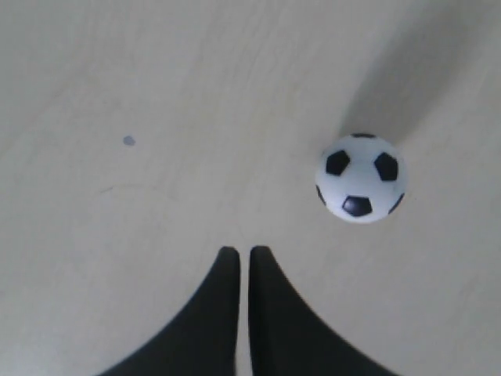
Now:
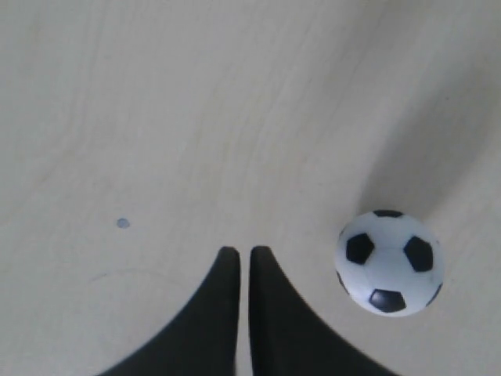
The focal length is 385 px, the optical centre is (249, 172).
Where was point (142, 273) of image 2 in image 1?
[146, 187]
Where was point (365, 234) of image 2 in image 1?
[342, 151]
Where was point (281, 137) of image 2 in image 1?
[273, 65]
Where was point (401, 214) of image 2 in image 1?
[376, 136]
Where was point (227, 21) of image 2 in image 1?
out of view
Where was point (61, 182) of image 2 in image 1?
[71, 100]
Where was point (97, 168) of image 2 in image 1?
[104, 88]
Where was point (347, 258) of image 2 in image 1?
[326, 172]
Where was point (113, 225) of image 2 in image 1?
[120, 142]
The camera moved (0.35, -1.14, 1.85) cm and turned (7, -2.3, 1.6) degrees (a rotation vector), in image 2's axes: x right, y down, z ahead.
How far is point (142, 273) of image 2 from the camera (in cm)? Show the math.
In image 1: (146, 187)
Lens distortion: small
Corrected for the turn = (146, 187) rotated by (-7, 2.3, -1.6) degrees = (162, 237)
Parallax in y = 237 - 273 = -36 px
Pixels from centre = 237 - 172 = 65 px
Depth = (focal length * move down - pixels from centre * move ahead) / parallax = (385 * (-1.14) - 65 * 1.85) / (-36) = (-438.9 - 120.25) / (-36) = -559.15 / (-36) = 15.5 cm
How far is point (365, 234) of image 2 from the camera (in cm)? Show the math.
In image 1: (342, 151)
Lens distortion: small
Corrected for the turn = (342, 151) rotated by (-7, 2.3, -1.6) degrees = (359, 195)
Parallax in y = 195 - 234 = -39 px
Pixels from centre = 195 - 172 = 23 px
Depth = (focal length * move down - pixels from centre * move ahead) / parallax = (385 * (-1.14) - 23 * 1.85) / (-39) = (-438.9 - 42.55) / (-39) = -481.45 / (-39) = 12.3 cm
